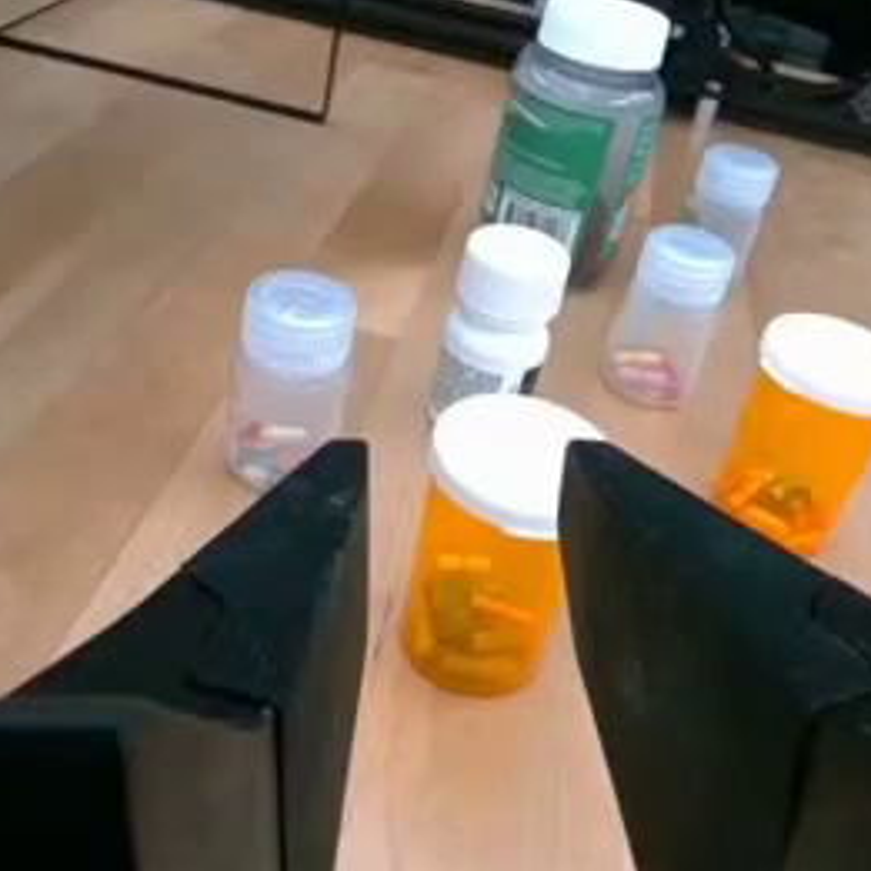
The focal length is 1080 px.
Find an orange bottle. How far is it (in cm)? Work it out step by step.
Position in the image: (495, 548)
Edges: (453, 692), (526, 394)
Span in pixels = sqrt((526 - 453)**2 + (692 - 394)**2) = 307 px
Real span ~ 7.7 cm
Distance = focal length * real span / span in pixels = 1080 * 7.7 / 307 = 27.1 cm
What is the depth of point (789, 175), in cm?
68.7
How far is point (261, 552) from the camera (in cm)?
7.9
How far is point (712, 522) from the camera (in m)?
0.09
